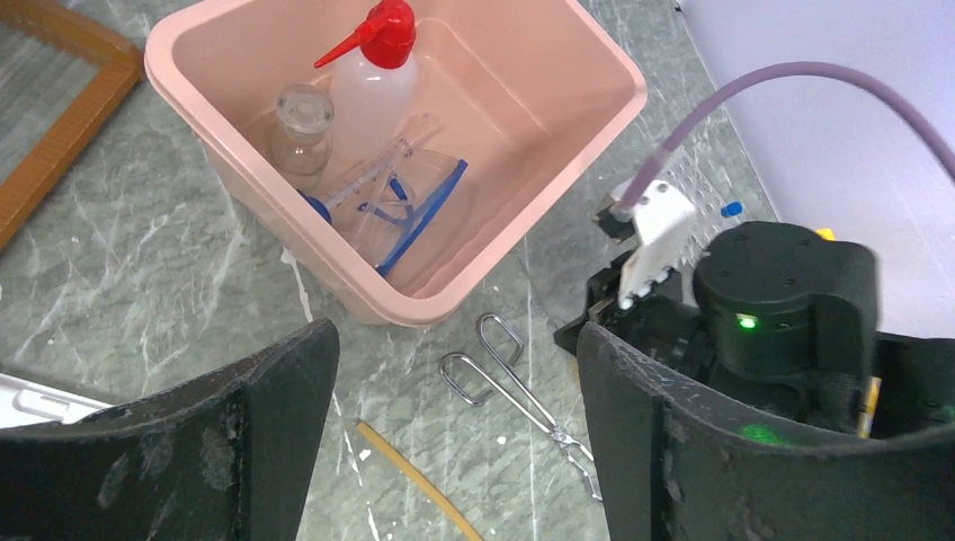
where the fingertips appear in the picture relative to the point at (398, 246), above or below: Below.
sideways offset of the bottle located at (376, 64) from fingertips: Left 2.5 inches.
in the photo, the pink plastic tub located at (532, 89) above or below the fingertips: Above.
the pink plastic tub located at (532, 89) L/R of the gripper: Right.
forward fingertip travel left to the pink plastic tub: 13.2 inches.
